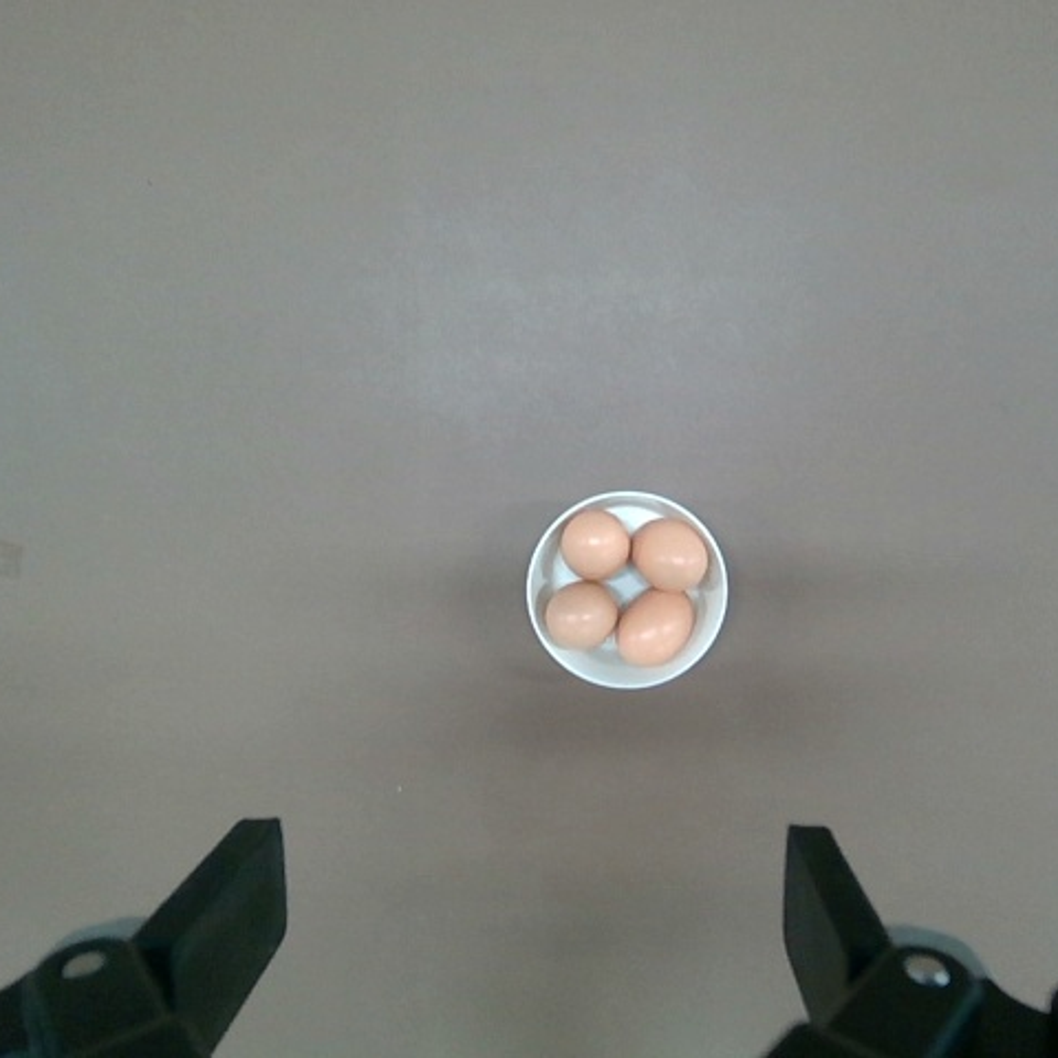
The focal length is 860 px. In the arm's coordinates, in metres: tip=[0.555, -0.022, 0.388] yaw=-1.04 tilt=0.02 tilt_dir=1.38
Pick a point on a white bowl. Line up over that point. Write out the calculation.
White bowl: at (627, 589)
Going straight down, the gripper lands at: (585, 576)
Error right in the image ≈ 0.025 m
Error up in the image ≈ -0.012 m
Image right, in the arm's axes = (cos(yaw), sin(yaw)) = (cos(-1.04), sin(-1.04)) = (0.506, -0.862)
Image up, in the arm's axes = (-sin(yaw), cos(yaw)) = (0.862, 0.506)
Move = error right · image right + error up · image up = 0.025 · (0.506, -0.862) + (-0.012) · (0.862, 0.506) = (0.002, -0.028) m
New position = tip + move = (0.555, -0.022) + (0.002, -0.028) = (0.557, -0.050) m
Length of the move = √(0.002² + (-0.028)²) = 0.028 m
Lined up before moving (within 0.02 m)? 0.028 ≥ 0.02, so no
